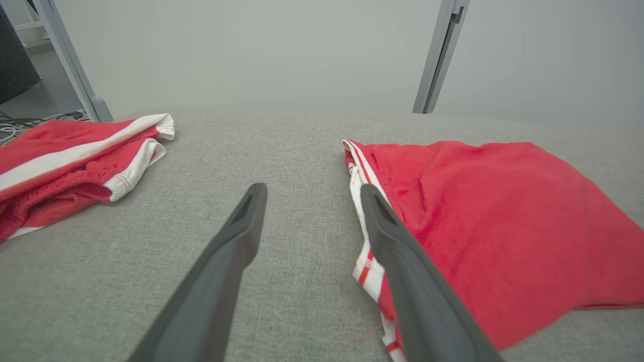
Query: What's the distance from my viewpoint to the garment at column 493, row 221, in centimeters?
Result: 16.4
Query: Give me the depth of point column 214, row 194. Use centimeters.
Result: 22.3
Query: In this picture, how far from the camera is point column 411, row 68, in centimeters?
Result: 62.9
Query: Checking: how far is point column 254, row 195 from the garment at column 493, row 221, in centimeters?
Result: 16.0
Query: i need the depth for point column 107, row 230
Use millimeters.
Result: 192
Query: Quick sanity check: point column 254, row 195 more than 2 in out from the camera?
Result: Yes.
